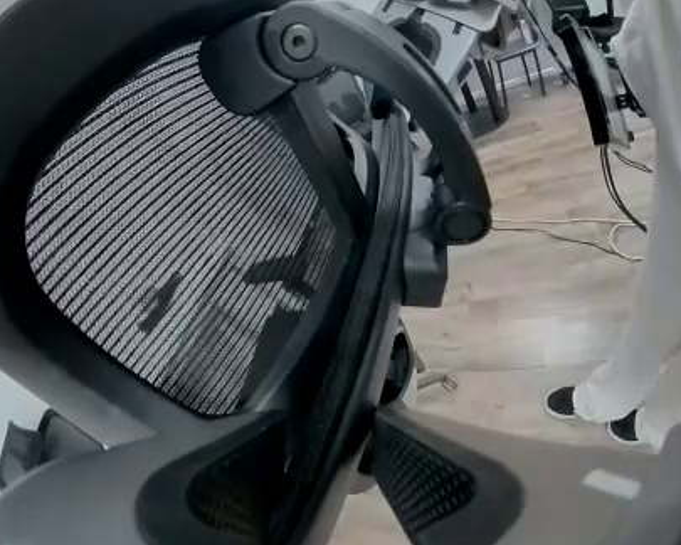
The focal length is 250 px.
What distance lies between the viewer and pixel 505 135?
1576 mm

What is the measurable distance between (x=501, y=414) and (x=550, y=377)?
0.215 meters

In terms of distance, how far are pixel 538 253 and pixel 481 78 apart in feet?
4.860

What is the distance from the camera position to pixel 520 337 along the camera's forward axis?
2.766ft

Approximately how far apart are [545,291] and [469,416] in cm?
58.2

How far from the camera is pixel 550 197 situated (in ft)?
3.569

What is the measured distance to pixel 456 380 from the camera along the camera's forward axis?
2.990ft

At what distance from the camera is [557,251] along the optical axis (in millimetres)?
925

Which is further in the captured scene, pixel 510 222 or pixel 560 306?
pixel 510 222

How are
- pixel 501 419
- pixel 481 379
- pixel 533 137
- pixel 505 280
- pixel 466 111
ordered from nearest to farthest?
pixel 501 419
pixel 481 379
pixel 505 280
pixel 533 137
pixel 466 111

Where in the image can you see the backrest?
[160,251]

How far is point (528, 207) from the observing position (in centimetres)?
113.9

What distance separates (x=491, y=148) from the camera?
158.0 centimetres

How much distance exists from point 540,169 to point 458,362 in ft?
4.032

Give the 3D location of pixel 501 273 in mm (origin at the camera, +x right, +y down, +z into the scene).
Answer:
(734, -3, 1047)

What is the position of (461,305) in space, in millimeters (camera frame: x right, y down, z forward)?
(557, 147, 1097)

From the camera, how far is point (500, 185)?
1.345 meters

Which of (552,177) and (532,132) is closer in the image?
(552,177)
